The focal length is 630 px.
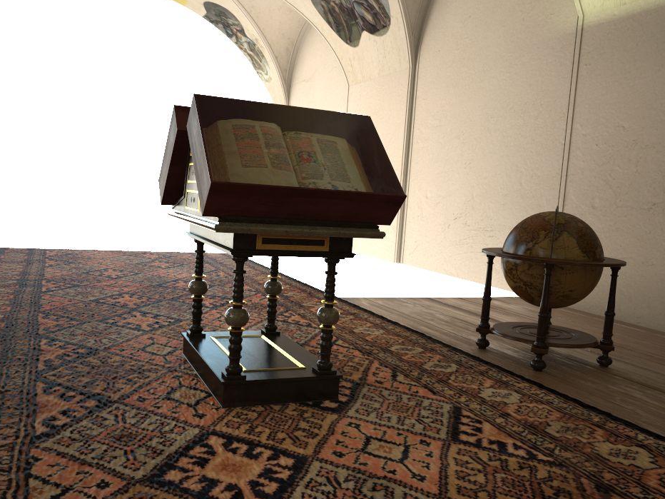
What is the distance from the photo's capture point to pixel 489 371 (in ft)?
17.3

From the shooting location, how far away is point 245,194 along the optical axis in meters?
3.61

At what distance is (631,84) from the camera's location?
27.5 feet

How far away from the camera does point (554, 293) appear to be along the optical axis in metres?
5.63

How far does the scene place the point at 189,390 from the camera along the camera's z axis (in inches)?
167

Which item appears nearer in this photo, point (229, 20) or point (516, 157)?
point (516, 157)

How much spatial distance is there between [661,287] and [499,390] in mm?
4256

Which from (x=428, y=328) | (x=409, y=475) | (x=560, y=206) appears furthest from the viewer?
(x=560, y=206)

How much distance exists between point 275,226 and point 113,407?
1.48 meters

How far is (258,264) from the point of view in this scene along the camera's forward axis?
1167 centimetres

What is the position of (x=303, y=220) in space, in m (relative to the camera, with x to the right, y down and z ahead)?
(-0.18, -0.18, 3.89)

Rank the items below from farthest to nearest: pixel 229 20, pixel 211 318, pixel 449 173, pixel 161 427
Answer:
pixel 229 20, pixel 449 173, pixel 211 318, pixel 161 427

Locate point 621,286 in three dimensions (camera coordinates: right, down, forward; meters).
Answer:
(3.83, 0.49, 8.41)

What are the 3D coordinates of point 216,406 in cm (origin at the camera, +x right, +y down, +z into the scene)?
(-73, 99, 397)

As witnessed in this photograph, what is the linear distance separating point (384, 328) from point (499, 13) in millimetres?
6957

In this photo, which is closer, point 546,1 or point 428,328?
point 428,328

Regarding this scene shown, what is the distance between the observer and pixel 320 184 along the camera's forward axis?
3.79m

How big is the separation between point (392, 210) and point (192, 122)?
54.5 inches

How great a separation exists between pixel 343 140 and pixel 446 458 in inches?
81.6

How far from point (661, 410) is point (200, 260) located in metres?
3.65

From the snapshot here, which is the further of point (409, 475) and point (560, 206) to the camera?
point (560, 206)

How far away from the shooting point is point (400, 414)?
4.06 metres

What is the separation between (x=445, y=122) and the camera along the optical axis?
12438 mm
